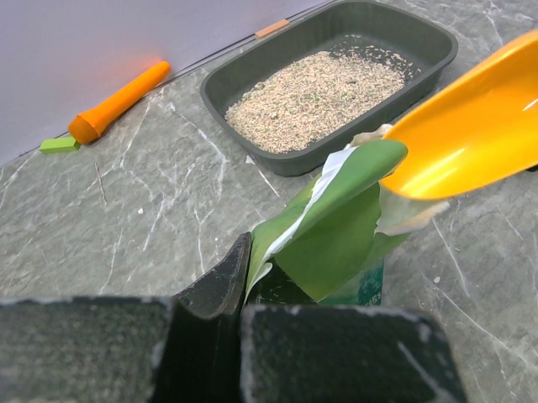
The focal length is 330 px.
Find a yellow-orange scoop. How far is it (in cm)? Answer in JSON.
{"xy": [472, 136], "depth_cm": 17.3}
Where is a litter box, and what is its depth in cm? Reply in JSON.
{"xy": [345, 25], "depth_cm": 60.8}
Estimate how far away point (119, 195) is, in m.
0.511
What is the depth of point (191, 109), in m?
0.596
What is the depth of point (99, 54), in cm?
60.3
